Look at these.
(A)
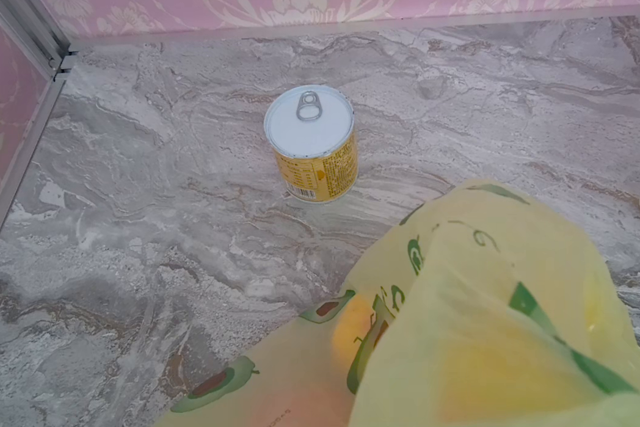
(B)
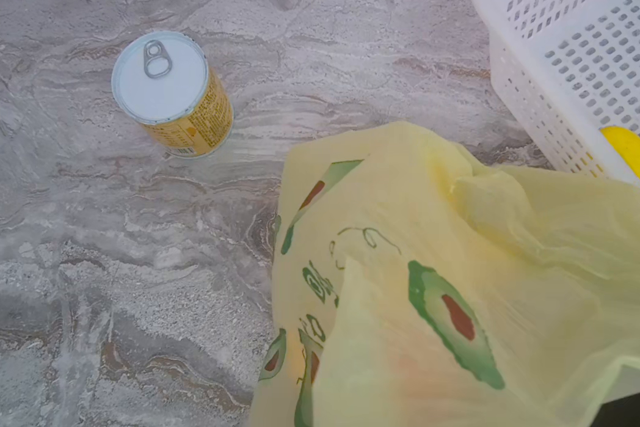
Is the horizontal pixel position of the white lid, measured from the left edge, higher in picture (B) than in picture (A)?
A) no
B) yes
A

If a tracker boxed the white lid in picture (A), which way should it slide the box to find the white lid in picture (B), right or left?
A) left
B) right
A

